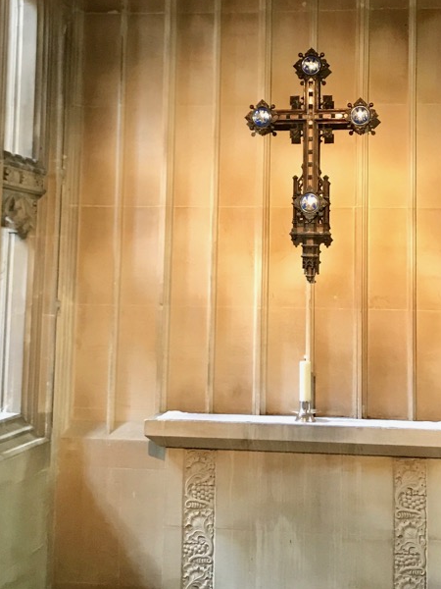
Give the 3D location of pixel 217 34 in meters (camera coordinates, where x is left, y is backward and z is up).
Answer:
(0.03, -6.15, 1.77)

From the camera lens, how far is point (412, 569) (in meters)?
5.57

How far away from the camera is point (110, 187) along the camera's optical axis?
635 cm

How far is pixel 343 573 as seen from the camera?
5649mm

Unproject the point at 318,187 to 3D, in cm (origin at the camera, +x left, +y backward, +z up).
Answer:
(-57, -524, 62)

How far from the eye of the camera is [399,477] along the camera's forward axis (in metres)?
5.56

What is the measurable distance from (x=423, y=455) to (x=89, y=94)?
10.7ft

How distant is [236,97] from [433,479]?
109 inches

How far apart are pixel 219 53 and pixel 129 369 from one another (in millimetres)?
2218

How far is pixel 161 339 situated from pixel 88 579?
1575mm

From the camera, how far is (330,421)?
5.76 m

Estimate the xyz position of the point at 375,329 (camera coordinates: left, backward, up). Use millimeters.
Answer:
(-1013, -6016, -223)

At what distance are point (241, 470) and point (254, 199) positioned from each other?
1730 millimetres

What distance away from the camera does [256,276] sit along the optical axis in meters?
6.13

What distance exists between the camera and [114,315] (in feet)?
20.8

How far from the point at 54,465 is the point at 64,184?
1.85 metres

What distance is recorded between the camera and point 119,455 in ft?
20.4

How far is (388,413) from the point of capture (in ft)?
19.7
